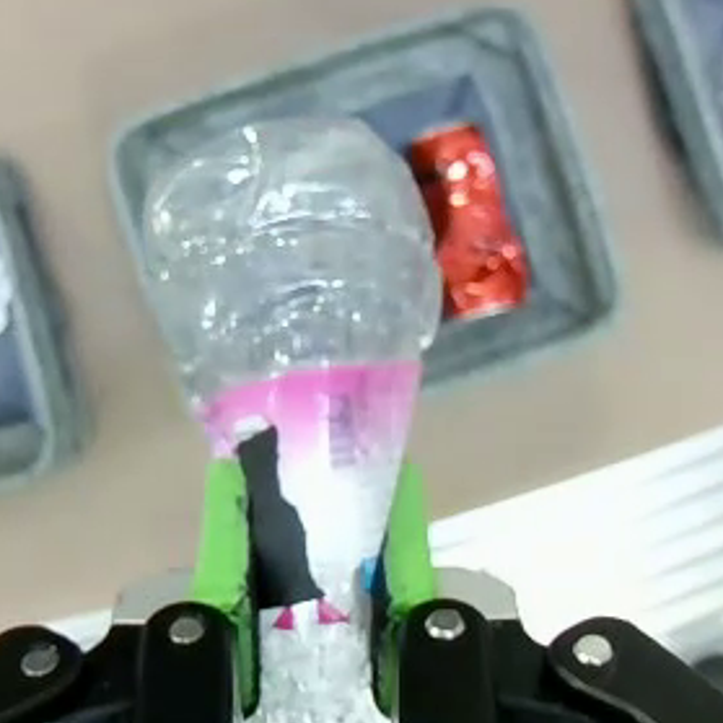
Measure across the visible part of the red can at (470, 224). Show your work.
True size: about 12.1 cm
Edge pixels: (448, 129), (491, 313)
Size in the image = sqrt((491 - 448)^2 + (313 - 129)^2) = 189 px
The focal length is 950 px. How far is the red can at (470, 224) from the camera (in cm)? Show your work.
Distance from the camera = focal length * true size / size in the image = 950 * 12.1 / 189 = 60.8 cm
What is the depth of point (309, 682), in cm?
12.2
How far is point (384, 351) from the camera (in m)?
0.131
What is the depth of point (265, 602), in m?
0.125
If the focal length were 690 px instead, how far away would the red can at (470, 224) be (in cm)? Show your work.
Distance from the camera = focal length * true size / size in the image = 690 * 12.1 / 189 = 44.2 cm
